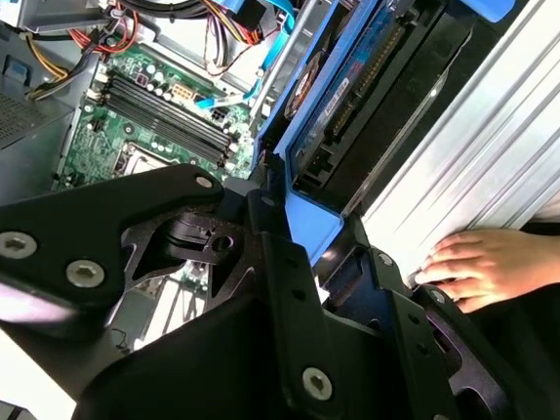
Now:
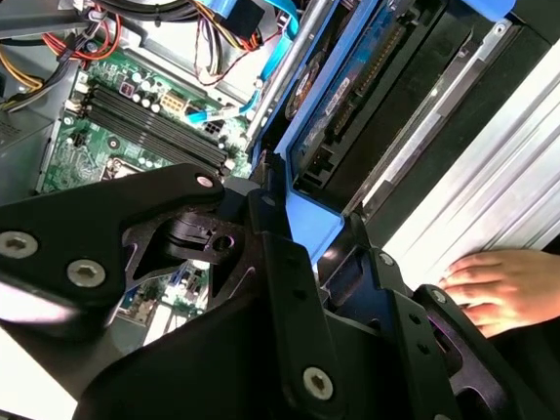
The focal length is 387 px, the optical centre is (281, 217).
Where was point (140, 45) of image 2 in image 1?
[154, 40]
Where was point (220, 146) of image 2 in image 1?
[225, 131]
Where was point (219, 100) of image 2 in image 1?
[223, 89]
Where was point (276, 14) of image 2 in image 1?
[275, 12]
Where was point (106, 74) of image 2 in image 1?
[124, 66]
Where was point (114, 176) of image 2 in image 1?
[128, 160]
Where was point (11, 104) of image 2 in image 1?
[37, 92]
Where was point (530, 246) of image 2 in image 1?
[509, 226]
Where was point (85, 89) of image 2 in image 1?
[105, 79]
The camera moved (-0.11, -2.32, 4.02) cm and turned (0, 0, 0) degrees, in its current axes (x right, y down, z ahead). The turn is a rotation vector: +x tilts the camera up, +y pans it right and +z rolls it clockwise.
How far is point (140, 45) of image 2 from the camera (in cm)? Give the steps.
Match in image 1: (154, 40)
Lens distortion: small
With the camera's turn undone = (154, 40) rotated by (0, 0, 0) degrees = (154, 40)
Parallax in x = 154 − 140 = 14 px
Pixels from centre = 154 − 281 = -127 px
Depth = (focal length × move right − pixels from centre × move ahead) / parallax = (387 × (-0.11) − (-127) × 4.02) / 14 = (-42.57 − (-510.54)) / 14 = 467.97 / 14 = 33.4 cm
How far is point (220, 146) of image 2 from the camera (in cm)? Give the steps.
Match in image 1: (225, 131)
Lens distortion: small
With the camera's turn undone = (225, 131) rotated by (0, 0, 0) degrees = (225, 131)
Parallax in y = 131 − 146 = -15 px
Pixels from centre = 131 − 217 = -86 px
Depth = (focal length × move down − pixels from centre × move ahead) / parallax = (387 × (-2.32) − (-86) × 4.02) / (-15) = (-897.84 − (-345.72)) / (-15) = -552.12 / (-15) = 36.8 cm
